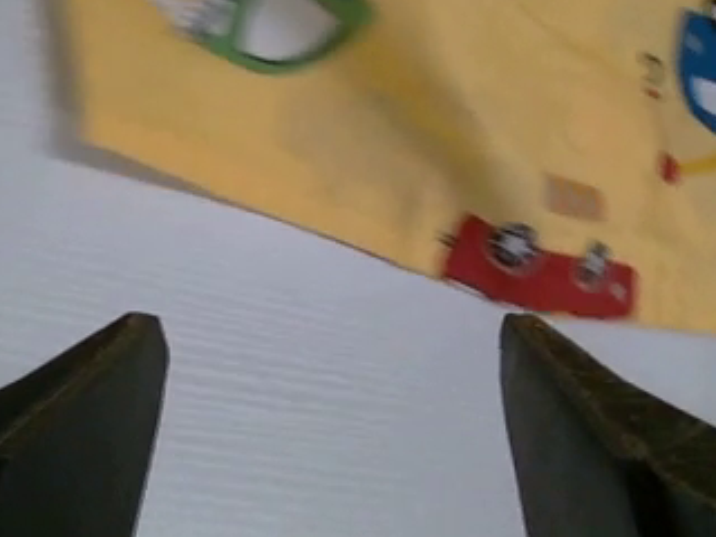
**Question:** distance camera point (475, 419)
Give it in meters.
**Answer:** 0.340

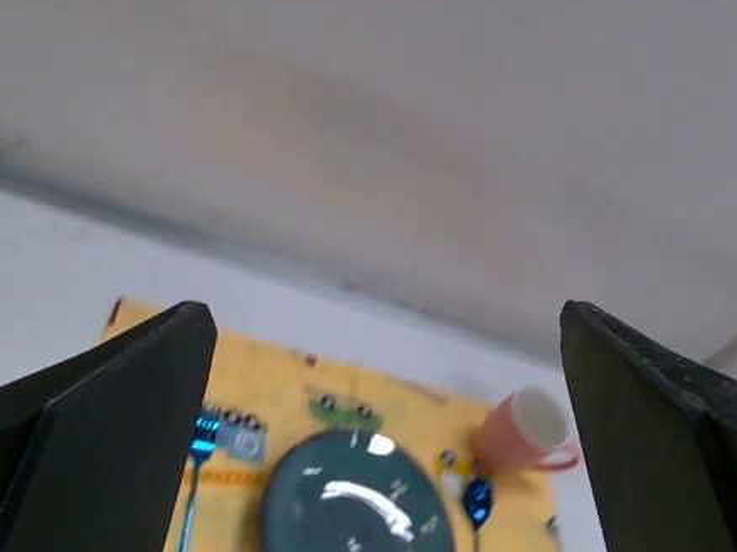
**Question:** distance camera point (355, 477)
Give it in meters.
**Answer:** 0.712

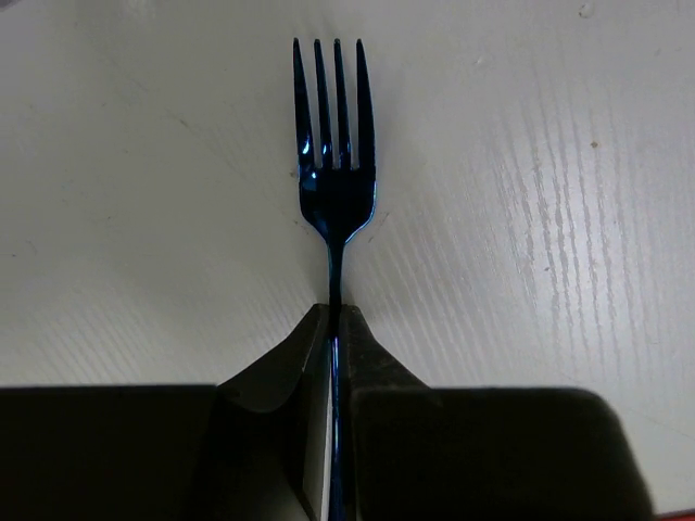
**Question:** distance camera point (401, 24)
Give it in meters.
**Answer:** 0.114

